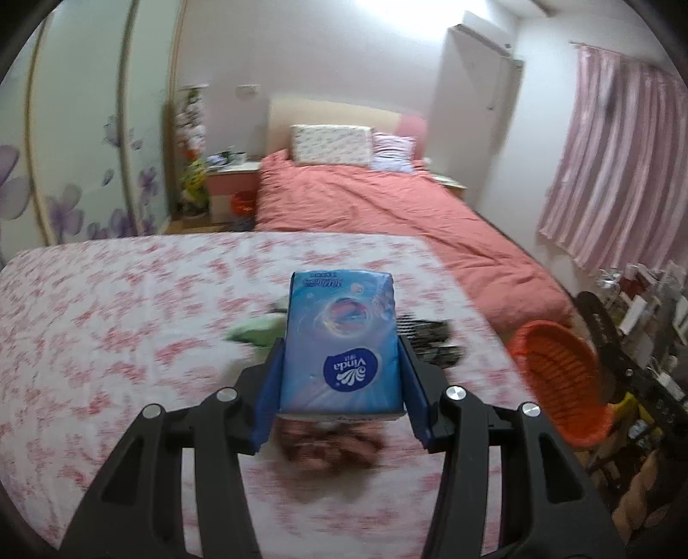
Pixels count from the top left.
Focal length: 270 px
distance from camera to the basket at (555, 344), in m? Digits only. 0.421
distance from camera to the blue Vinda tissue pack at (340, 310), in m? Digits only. 0.117
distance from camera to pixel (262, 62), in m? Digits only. 1.562
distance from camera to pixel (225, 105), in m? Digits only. 1.707
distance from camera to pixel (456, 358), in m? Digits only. 0.277
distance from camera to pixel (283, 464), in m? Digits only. 0.193
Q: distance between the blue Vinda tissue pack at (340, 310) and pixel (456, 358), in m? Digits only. 0.221
